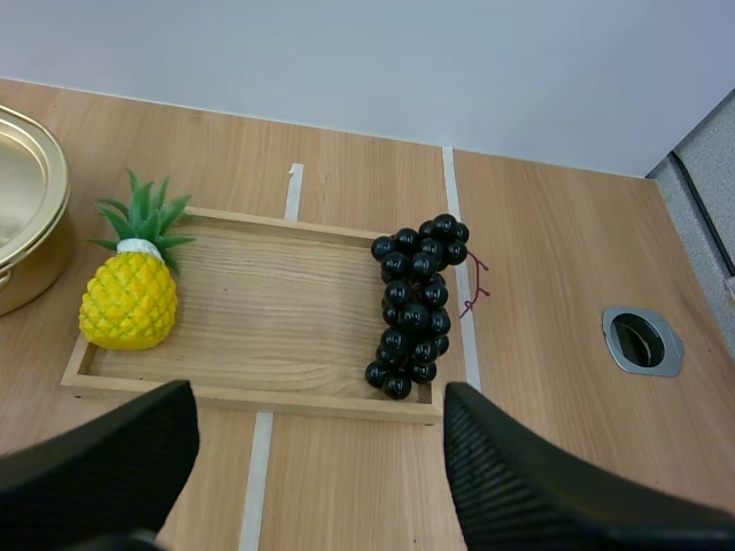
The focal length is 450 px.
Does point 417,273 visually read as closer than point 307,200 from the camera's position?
Yes

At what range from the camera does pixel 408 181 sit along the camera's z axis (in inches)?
18.65

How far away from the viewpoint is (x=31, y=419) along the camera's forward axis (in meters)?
0.30

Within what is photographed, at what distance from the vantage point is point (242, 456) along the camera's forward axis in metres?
0.31

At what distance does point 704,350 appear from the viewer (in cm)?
43.5

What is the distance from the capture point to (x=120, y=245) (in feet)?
1.02

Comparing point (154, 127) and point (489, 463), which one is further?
point (154, 127)

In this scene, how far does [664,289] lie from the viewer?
465mm

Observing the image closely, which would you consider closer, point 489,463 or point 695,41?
point 489,463

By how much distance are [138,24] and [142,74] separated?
5.2 cm

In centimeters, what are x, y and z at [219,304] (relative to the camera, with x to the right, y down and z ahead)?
(-12.0, 2.0, 35.5)

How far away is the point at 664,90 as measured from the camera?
447mm

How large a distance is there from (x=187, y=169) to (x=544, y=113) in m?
0.37

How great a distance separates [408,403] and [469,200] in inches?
9.62

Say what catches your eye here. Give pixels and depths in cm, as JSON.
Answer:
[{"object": "wooden tray", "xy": [260, 397], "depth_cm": 31.0}, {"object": "yellow toy pineapple", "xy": [129, 302], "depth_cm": 28.2}]

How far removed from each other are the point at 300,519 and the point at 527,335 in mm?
244

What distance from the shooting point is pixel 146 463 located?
0.301 feet

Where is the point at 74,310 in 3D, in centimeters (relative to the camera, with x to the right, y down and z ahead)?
(-22.8, 2.4, 33.9)
